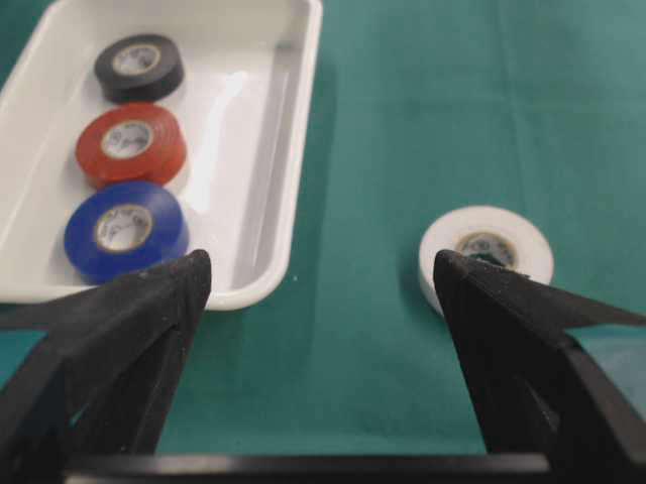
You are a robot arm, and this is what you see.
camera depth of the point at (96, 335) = 10.4 centimetres.
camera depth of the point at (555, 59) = 49.6 centimetres.
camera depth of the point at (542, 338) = 9.9 centimetres.
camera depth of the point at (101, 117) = 45.8 centimetres.
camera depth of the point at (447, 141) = 45.1 centimetres.
